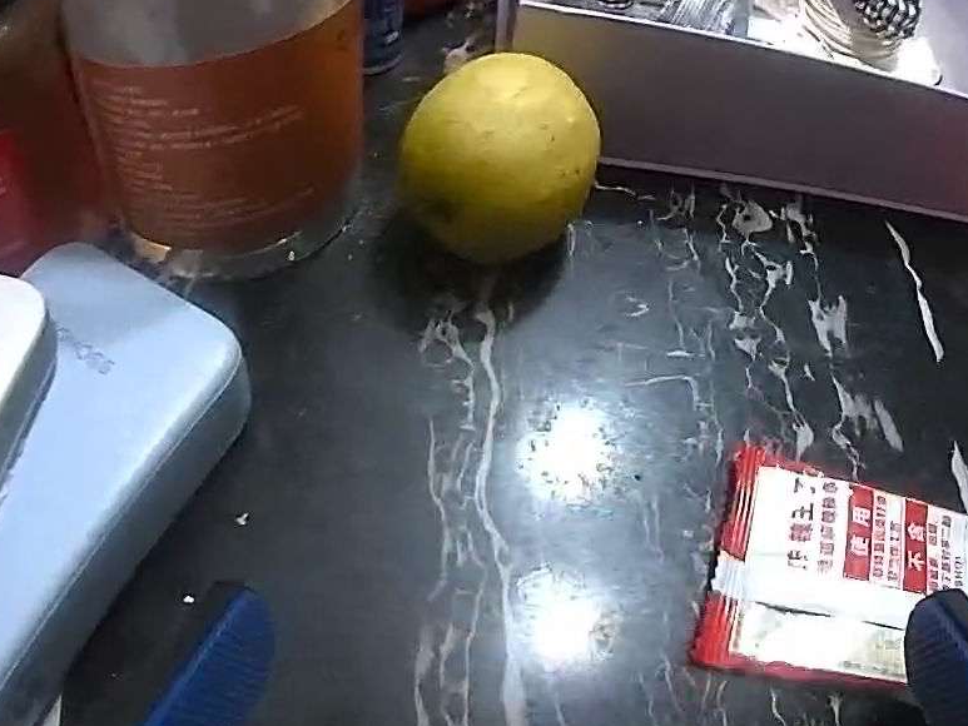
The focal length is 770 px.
<question>When the pale blue case at pixel (130, 379) is moved over to the open lavender box at pixel (787, 132), does it end up farther from the camera or closer to it?</question>
<answer>farther</answer>
<question>Toward which side of the frame must the yellow fruit at pixel (499, 150) be moved to get to the pale blue case at pixel (130, 379)? Say left or right.</question>
<answer>left</answer>
<question>Does the yellow fruit at pixel (499, 150) measure under 4 inches across?</question>
<answer>yes</answer>
